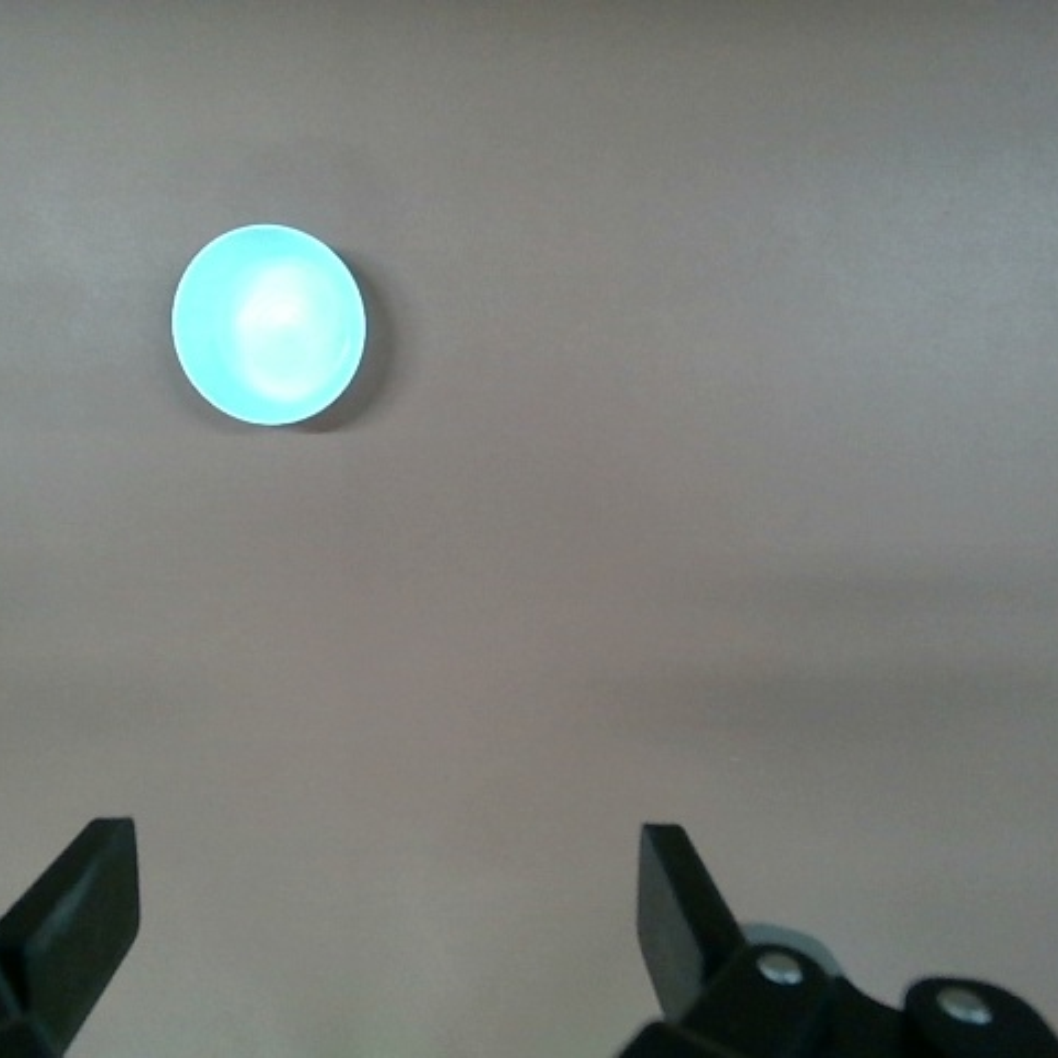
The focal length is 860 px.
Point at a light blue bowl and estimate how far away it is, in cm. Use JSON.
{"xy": [267, 307], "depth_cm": 55.1}
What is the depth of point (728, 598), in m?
0.580
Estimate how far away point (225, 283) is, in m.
0.537
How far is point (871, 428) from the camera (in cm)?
55.7
